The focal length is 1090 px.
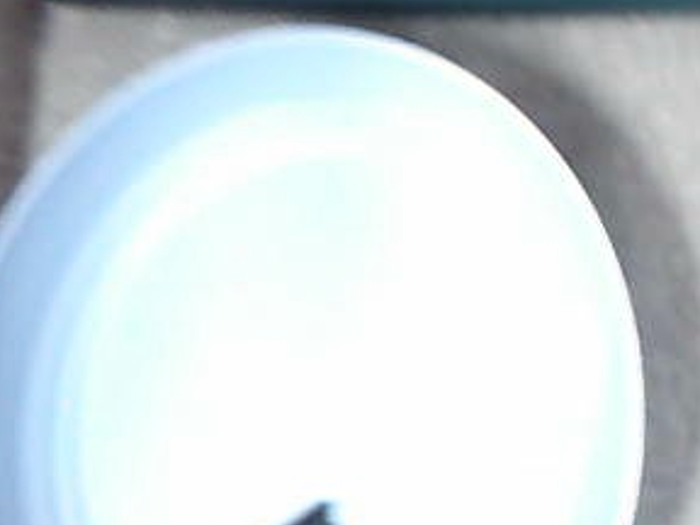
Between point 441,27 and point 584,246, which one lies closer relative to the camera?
point 584,246

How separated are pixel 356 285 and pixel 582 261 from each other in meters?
0.065

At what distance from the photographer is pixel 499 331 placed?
27.7 centimetres

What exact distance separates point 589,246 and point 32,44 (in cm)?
19.9

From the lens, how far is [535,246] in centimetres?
27.6

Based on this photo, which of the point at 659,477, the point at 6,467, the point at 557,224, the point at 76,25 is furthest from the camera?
the point at 76,25

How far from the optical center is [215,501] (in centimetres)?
30.9

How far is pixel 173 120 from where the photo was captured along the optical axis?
1.048ft

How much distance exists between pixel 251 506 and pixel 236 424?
23 mm

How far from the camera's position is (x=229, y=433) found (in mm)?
311

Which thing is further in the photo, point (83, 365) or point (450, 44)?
point (83, 365)

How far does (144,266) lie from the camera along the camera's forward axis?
0.334m

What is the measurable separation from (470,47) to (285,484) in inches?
5.02

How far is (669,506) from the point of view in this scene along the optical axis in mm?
248

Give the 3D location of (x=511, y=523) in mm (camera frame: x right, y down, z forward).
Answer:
(39, 65, 266)

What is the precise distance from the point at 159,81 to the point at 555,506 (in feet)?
0.507

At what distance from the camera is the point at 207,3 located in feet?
1.099

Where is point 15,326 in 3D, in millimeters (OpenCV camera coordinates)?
(-91, 18, 325)

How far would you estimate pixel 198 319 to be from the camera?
323 millimetres

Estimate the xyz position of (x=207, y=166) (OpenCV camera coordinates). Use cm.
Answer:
(-4.0, -2.7, 32.9)

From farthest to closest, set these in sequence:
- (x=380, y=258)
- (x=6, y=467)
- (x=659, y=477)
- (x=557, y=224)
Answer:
(x=6, y=467) → (x=380, y=258) → (x=557, y=224) → (x=659, y=477)

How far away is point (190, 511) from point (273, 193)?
91 mm

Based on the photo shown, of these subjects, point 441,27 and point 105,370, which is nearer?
point 441,27
